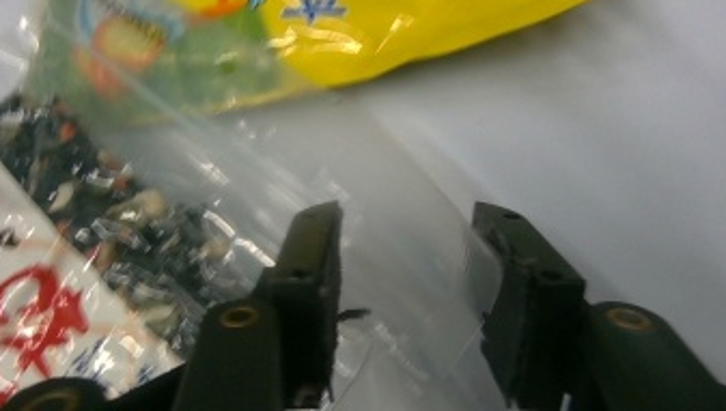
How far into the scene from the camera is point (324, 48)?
14.6 cm

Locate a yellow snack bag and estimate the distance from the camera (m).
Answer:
(334, 18), 0.148 m

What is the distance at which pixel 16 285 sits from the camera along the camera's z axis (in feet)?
0.397

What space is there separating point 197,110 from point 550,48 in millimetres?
115

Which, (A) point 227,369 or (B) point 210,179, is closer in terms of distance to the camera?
(A) point 227,369

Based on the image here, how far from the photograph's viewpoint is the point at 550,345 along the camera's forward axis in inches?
2.85

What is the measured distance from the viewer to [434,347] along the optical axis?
12.1 cm

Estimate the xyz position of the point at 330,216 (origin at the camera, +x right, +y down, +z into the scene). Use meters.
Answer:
(-0.007, 0.002, 0.098)

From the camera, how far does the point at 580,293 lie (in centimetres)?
7.1

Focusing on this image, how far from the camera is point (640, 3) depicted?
5.70 inches

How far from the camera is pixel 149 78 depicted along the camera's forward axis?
6.17 inches

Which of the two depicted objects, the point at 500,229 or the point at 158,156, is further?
the point at 158,156

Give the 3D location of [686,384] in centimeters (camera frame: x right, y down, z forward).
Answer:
(3.8, 2.1, 5.5)

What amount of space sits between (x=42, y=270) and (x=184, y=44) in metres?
0.082

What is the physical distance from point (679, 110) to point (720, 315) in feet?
0.184

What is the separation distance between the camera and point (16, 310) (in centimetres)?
11.9
